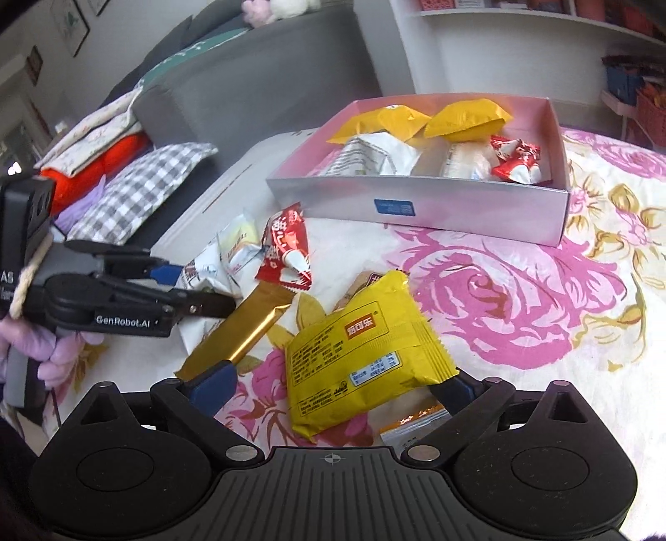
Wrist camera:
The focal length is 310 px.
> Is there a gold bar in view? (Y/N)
Y
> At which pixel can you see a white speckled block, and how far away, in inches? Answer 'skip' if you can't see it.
skip
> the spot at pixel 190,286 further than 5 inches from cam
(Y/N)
Y
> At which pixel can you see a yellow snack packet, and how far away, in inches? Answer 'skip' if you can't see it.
361,366, 5.4 inches
